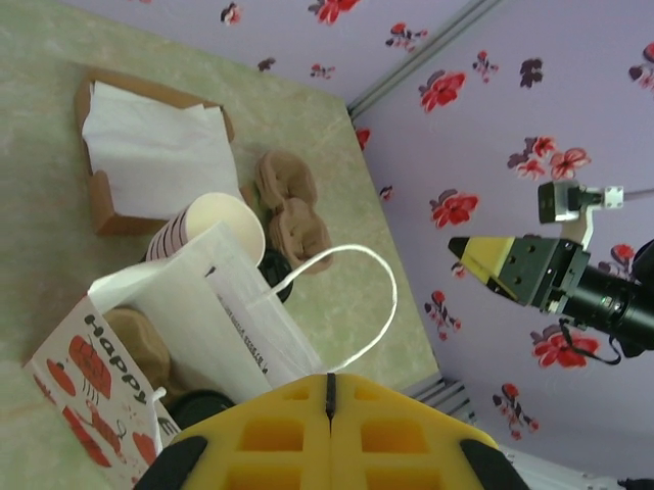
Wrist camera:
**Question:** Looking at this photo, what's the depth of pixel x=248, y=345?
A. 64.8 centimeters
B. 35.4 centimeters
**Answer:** B

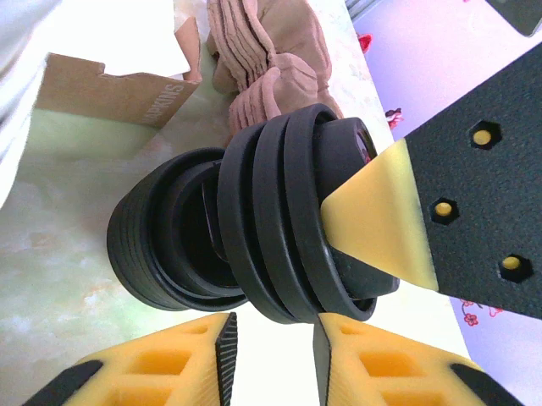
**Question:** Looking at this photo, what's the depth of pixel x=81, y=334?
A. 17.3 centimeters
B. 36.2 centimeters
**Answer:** A

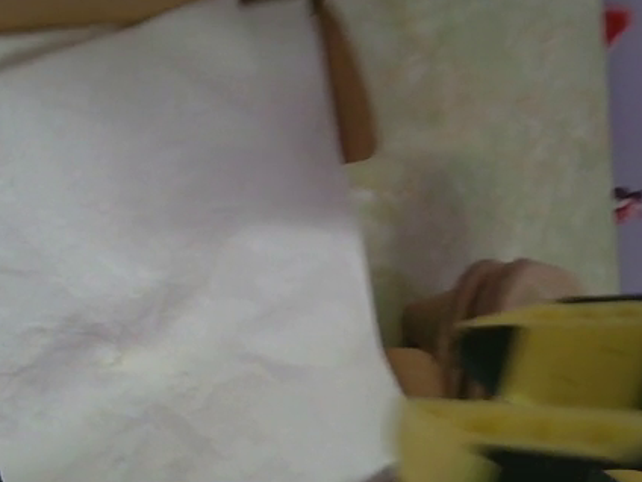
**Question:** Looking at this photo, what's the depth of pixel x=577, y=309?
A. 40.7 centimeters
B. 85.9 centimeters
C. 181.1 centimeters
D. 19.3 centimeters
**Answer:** D

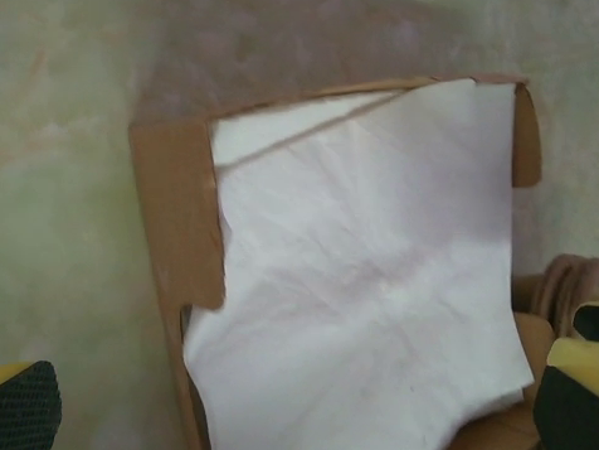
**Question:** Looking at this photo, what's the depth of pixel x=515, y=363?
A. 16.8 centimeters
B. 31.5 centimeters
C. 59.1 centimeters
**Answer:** B

